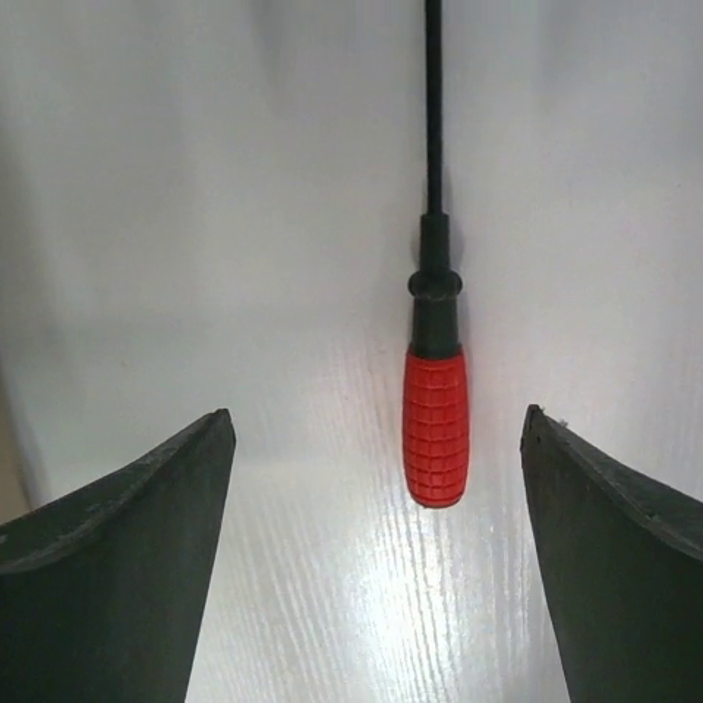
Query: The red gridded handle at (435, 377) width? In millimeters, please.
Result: 21
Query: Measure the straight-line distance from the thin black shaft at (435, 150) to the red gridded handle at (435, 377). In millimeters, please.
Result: 66
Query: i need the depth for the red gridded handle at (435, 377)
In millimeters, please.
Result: 194
